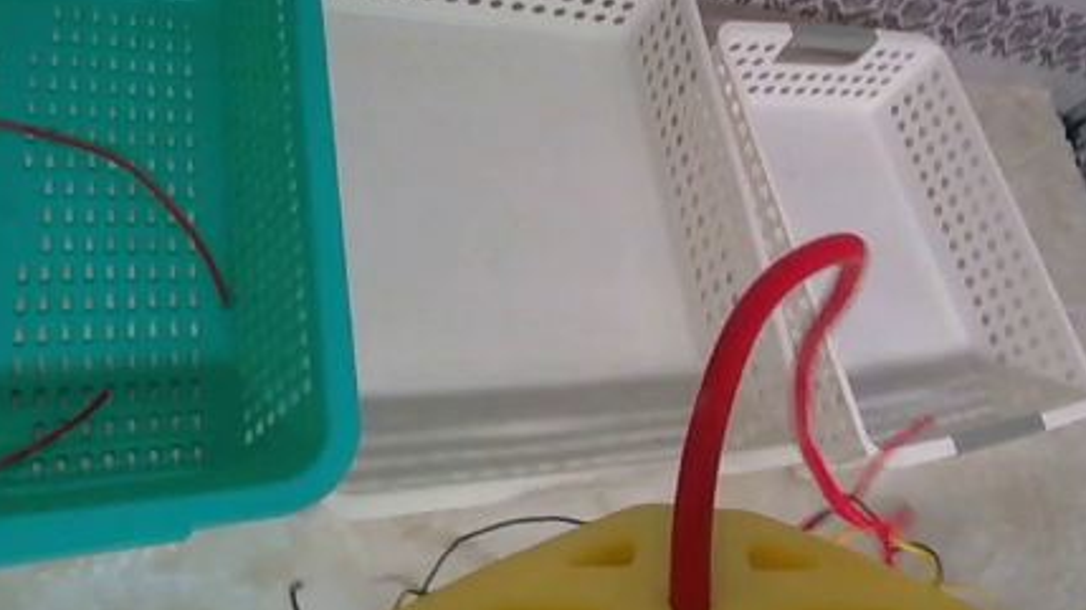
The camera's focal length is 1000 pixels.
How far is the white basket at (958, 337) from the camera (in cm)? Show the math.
Actual size ~ 29.9 cm
Opposite edges: (814, 22), (993, 441)
Size in pixels = sqrt((993 - 814)**2 + (441 - 22)**2) = 456 px
Distance = focal length * actual size / size in pixels = 1000 * 29.9 / 456 = 65.6 cm
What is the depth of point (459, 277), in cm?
56.1
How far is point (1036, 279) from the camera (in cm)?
68.2
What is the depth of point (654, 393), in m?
0.584
